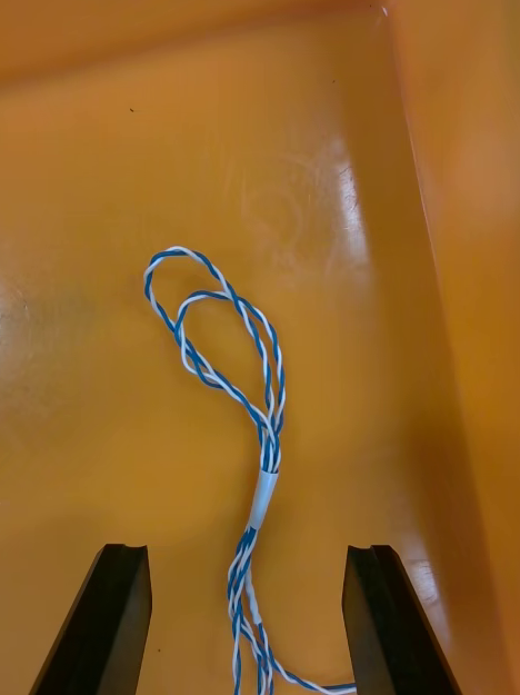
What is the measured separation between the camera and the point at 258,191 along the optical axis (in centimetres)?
13.1

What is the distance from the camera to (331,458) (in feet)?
0.470

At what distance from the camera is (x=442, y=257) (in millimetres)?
135

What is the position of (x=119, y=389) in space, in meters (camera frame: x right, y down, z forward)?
(-0.043, 0.013, 0.134)

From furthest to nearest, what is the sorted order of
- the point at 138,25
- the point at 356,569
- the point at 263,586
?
the point at 263,586 → the point at 138,25 → the point at 356,569

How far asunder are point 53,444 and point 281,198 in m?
0.103

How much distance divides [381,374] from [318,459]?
0.034 meters

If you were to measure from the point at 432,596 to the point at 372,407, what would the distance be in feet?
0.237

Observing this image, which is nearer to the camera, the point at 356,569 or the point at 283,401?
the point at 356,569

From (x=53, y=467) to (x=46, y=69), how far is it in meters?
0.118

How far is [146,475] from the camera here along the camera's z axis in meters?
0.138

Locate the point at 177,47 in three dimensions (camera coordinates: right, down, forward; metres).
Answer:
(-0.024, -0.087, 0.125)

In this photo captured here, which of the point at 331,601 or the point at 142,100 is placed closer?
the point at 142,100

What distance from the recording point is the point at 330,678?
15.3 cm

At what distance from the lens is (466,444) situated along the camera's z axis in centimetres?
14.6

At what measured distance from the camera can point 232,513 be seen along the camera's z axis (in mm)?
142

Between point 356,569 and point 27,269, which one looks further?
point 27,269

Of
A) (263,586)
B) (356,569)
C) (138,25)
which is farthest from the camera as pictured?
(263,586)

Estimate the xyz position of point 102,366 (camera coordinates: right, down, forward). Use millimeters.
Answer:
(-48, 6, 133)

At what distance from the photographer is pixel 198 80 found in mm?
126

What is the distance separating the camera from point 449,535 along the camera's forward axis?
150 millimetres

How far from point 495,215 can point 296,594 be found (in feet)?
0.430

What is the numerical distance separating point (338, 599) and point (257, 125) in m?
0.156
